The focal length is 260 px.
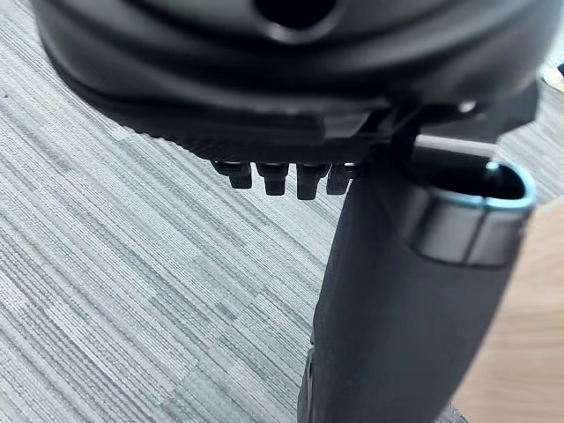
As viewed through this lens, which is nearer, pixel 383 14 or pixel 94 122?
pixel 383 14

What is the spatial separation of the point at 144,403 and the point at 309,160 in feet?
1.682

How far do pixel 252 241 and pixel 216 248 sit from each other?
7.8cm

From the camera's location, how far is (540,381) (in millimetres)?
316

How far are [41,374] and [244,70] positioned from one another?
1.892 ft

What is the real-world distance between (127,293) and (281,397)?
0.332m

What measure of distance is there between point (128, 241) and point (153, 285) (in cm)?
10.2

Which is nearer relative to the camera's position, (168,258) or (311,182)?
(311,182)

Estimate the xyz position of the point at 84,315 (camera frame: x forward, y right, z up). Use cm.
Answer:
(44.3, -35.3, -15.2)

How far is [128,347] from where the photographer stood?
1.446 feet

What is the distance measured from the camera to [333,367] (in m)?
0.064

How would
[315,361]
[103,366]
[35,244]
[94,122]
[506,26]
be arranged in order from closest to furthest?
[506,26]
[315,361]
[103,366]
[35,244]
[94,122]

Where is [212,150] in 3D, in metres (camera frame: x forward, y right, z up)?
(0.071, -0.022, 0.020)

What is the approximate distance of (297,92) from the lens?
0.045 metres

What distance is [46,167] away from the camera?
527mm

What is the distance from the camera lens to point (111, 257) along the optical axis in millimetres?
490

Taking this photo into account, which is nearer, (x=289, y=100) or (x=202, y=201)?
(x=289, y=100)

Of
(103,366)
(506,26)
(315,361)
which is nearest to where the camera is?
(506,26)

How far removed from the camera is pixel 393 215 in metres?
0.047

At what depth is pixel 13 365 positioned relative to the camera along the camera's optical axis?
1.275 ft

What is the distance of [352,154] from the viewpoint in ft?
0.219

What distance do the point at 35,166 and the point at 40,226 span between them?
0.451 ft

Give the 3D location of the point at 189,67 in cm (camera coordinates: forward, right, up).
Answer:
(4.3, -1.7, 2.6)
